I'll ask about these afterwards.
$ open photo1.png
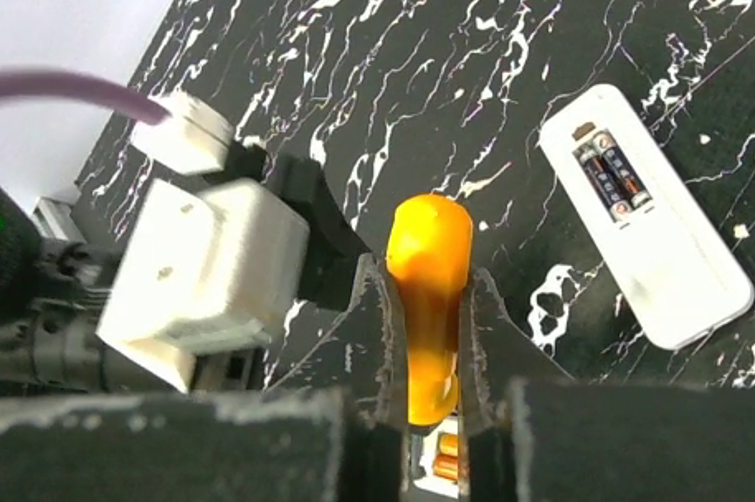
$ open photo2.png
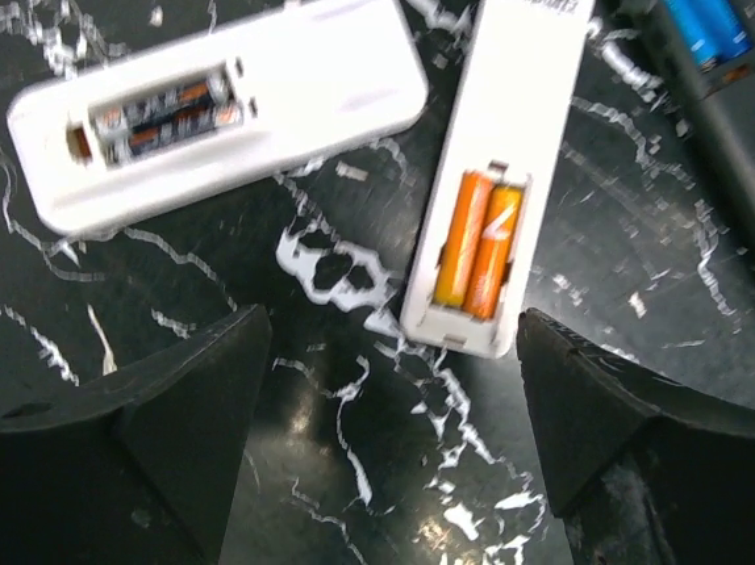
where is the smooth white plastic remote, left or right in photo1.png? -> right
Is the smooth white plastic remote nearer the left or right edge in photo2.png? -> left
